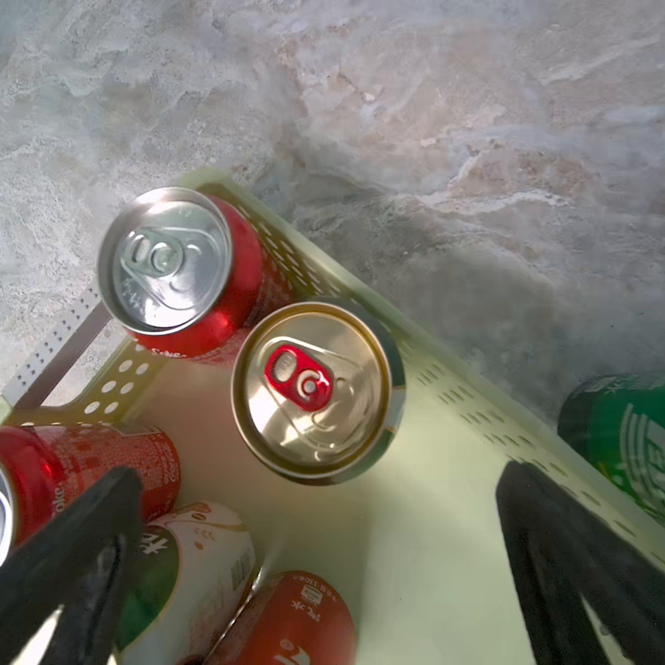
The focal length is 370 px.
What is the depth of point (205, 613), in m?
0.160
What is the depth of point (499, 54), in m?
0.269
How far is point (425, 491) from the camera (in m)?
0.211
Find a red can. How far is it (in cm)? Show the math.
Location: (193, 282)
Edge pixels: (132, 333), (245, 219)
Size in pixels = sqrt((245 - 132)^2 + (333 - 219)^2) = 161 px
Real size: about 5.9 cm
Distance = focal length * real size / size in pixels = 370 * 5.9 / 161 = 13.6 cm
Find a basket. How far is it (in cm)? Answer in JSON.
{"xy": [397, 534], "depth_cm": 20.8}
